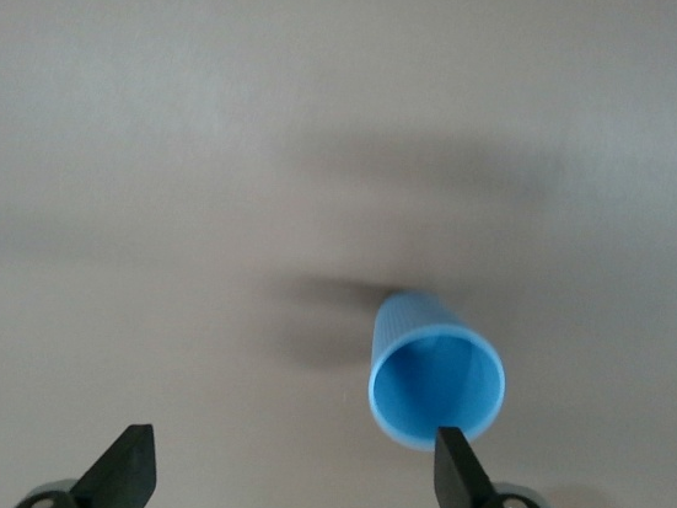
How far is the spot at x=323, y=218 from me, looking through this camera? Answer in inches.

14.7 inches.

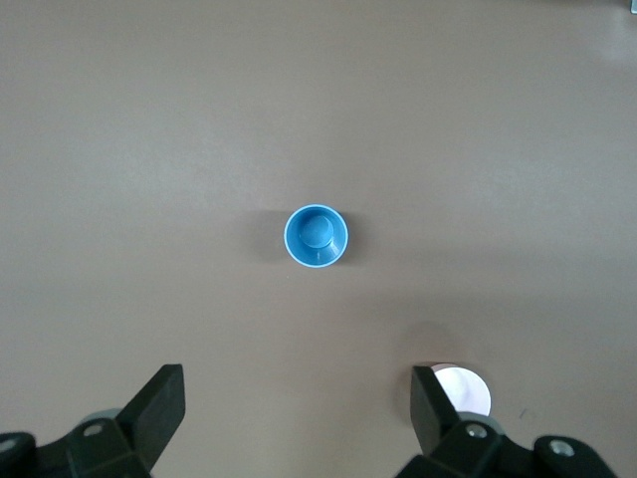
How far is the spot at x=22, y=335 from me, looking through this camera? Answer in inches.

24.7 inches.

